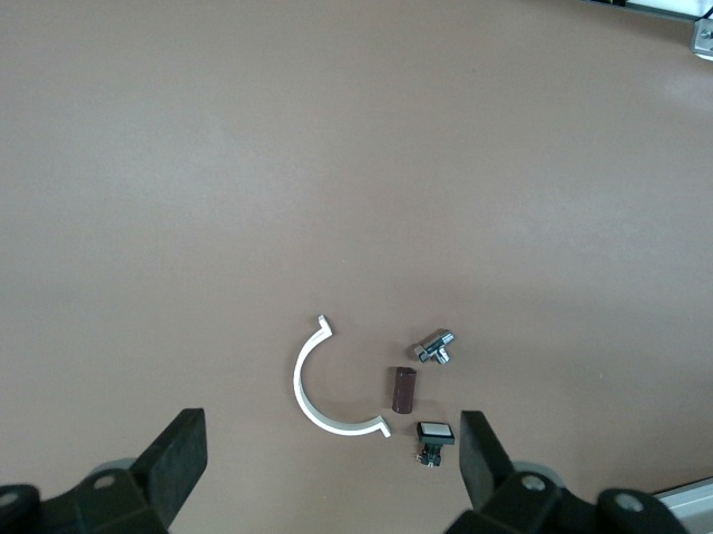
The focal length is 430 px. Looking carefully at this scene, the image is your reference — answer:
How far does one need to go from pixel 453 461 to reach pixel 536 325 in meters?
0.240

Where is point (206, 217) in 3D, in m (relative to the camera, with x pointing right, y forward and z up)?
(-0.212, 0.594, 0.075)

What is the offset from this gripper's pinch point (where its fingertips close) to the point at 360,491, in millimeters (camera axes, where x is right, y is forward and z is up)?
(11, 486, -270)

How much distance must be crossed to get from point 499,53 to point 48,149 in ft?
2.055

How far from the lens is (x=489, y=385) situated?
2.110 feet

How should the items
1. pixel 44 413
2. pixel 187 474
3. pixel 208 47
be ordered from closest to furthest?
pixel 187 474 < pixel 208 47 < pixel 44 413

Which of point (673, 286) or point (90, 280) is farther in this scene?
point (673, 286)

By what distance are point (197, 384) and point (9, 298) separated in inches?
11.10

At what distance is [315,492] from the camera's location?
646 millimetres

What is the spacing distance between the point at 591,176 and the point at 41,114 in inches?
29.94

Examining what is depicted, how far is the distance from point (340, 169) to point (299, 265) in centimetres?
14.5

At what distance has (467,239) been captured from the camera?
618 mm

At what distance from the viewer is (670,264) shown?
63.9 centimetres

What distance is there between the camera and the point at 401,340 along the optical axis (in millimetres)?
628

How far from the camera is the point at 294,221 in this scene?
602 millimetres

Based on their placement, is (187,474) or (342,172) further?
(342,172)

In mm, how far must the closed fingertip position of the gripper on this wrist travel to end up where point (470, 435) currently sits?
54

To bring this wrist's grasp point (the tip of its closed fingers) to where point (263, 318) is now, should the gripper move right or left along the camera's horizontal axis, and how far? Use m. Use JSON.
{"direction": "left", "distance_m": 0.127}

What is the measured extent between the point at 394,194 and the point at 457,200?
8.9 centimetres

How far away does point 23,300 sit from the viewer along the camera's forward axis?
1.946 feet

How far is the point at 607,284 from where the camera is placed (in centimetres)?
63.7

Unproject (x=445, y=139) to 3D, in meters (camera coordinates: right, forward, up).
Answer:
(0.118, 0.601, 0.184)

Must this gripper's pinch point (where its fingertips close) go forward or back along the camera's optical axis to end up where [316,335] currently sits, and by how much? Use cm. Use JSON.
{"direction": "forward", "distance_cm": 44.1}

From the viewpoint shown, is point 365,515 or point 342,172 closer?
point 342,172

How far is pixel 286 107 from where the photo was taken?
58.5 cm

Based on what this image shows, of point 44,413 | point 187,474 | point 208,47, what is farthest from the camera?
point 44,413

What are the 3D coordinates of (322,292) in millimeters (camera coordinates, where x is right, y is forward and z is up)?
(-53, 614, -29)
